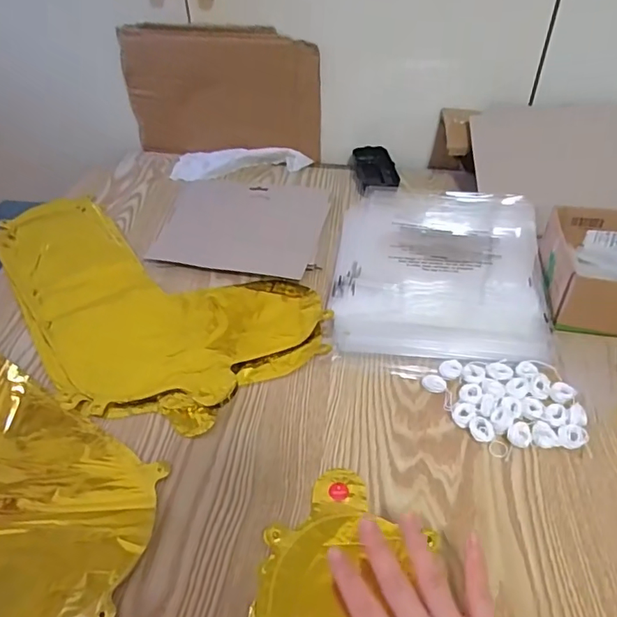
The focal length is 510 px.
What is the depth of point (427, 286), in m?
0.574
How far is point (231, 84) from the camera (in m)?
0.709
